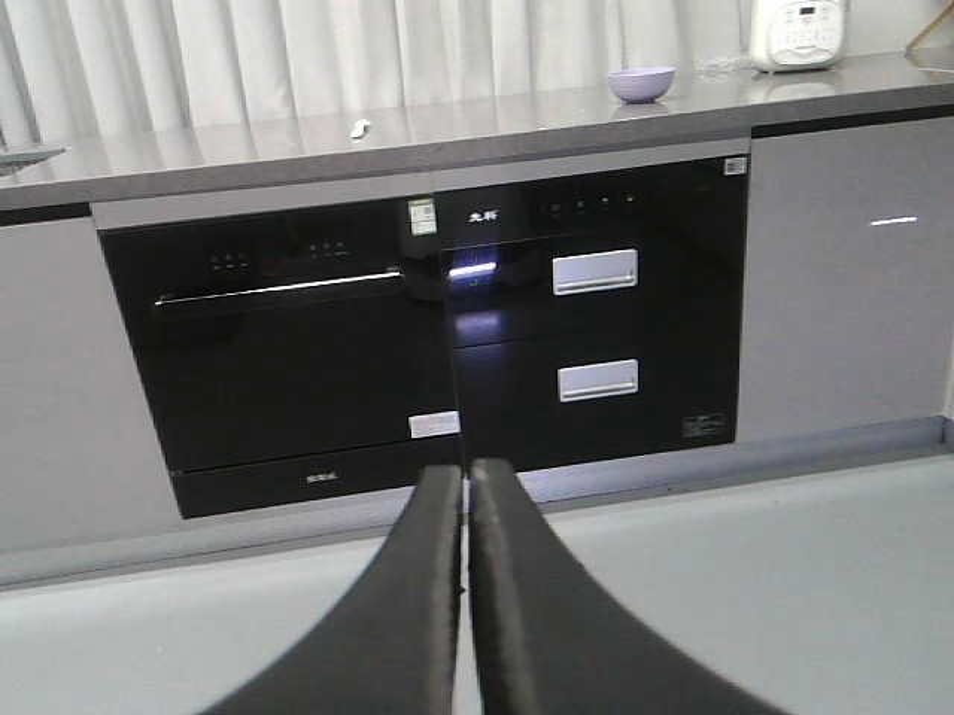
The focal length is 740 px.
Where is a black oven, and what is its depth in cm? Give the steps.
Location: (286, 328)
Edge pixels: (140, 374), (445, 337)
Apparent size = √((445 − 140)² + (374 − 337)²) = 307 px
Actual size ≈ 56.6 cm
Distance = focal length × actual size ÷ apparent size = 740 × 56.6 ÷ 307 = 136.4 cm
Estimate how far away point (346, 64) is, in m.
1.819
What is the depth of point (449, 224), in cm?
134.4
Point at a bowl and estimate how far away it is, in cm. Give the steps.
Location: (637, 85)
Edge pixels: (610, 84), (671, 84)
Apparent size = 671 − 610 = 61 px
Actual size ≈ 11.5 cm
Distance = focal length × actual size ÷ apparent size = 740 × 11.5 ÷ 61 = 139.5 cm
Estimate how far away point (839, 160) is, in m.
1.370
